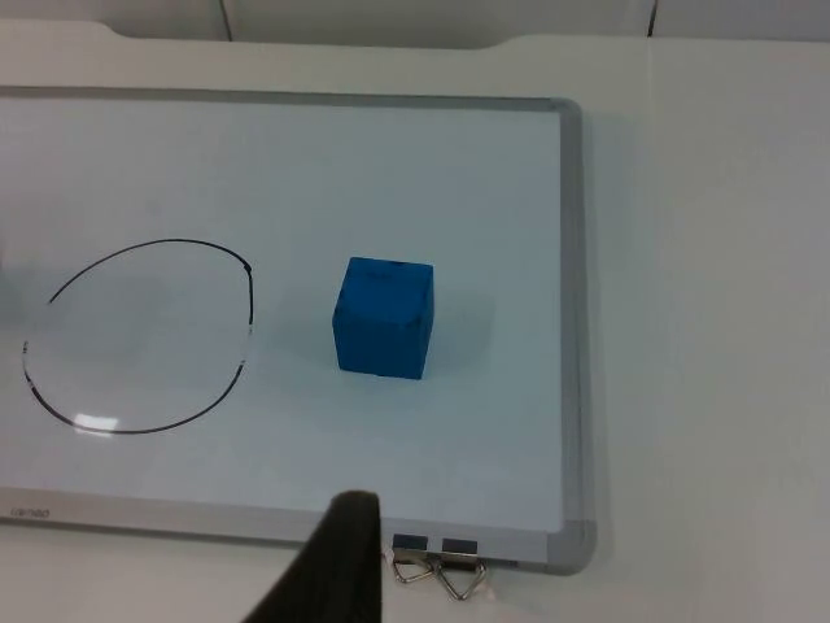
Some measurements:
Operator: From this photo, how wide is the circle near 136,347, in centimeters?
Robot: Probably around 13.9 cm.
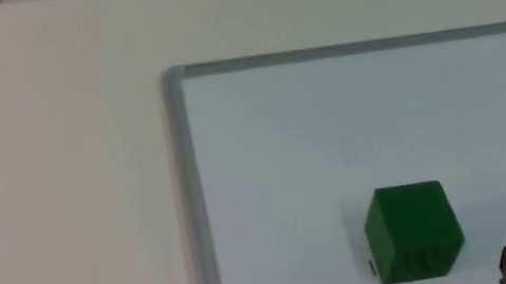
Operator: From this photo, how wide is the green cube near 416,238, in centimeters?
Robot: Probably around 6.8 cm.
